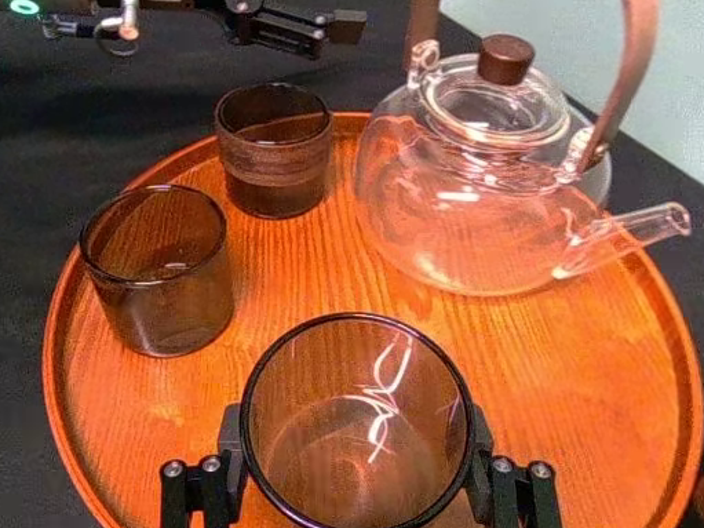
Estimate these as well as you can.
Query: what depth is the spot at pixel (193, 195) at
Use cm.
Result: 27.1
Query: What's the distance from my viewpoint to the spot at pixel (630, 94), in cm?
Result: 23.0
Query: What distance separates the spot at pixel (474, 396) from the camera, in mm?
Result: 267
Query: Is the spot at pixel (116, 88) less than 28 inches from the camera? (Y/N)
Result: Y
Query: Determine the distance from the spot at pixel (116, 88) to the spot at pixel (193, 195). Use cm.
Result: 24.1
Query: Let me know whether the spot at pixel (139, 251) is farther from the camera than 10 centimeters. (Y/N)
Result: Y
